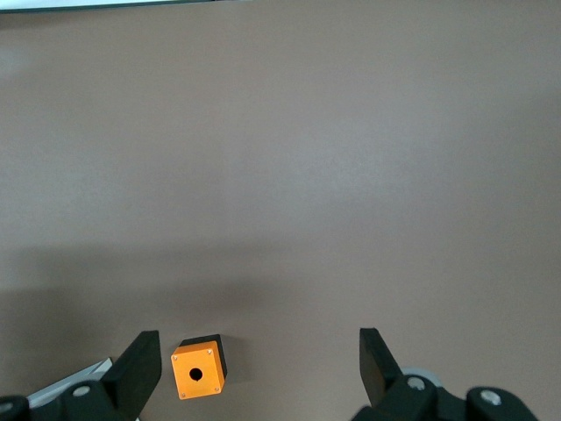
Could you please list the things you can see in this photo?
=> Orange and black block, black gripper fingers, plain surface
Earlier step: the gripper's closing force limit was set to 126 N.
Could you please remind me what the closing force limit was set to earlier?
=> The closing force limit was set to 126 N.
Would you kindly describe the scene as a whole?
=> A small orange and black block with a dark round spot on its face sits on a plain, greyish-beige surface. Two black gripper fingers reach in from the bottom edge, one on each side of it. Most of the surface is empty, with soft shadows towards the lower left and a bright strip at the top left corner.
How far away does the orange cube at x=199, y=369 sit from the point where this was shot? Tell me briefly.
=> The camera sees the orange cube at x=199, y=369 at a depth of 576 mm.
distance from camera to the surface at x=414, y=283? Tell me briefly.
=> The z-distance from the camera to the surface at x=414, y=283 is 606 mm.
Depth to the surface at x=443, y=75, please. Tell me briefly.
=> Along the camera's viewing axis, the surface at x=443, y=75 is 587 mm out.
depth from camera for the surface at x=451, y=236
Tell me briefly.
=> Seen from the camera, the surface at x=451, y=236 lies at a depth of 600 mm.
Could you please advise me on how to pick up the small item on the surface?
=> Centre the gripper over it, then close the fingers gently on two opposite sides.
